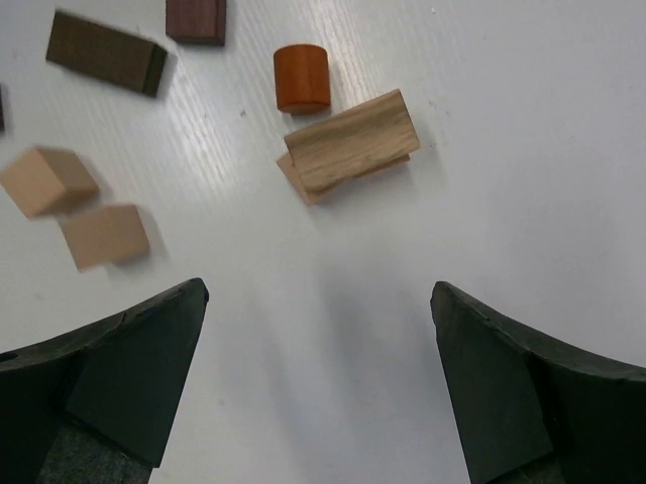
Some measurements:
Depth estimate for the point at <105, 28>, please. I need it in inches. Around 8.5 in
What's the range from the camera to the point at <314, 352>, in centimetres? Around 25.0 cm
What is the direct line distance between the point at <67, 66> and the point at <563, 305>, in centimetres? Around 32.2 cm
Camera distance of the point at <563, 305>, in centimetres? Around 23.9 cm
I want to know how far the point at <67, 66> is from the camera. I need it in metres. Around 0.221 m
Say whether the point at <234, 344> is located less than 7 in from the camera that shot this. No
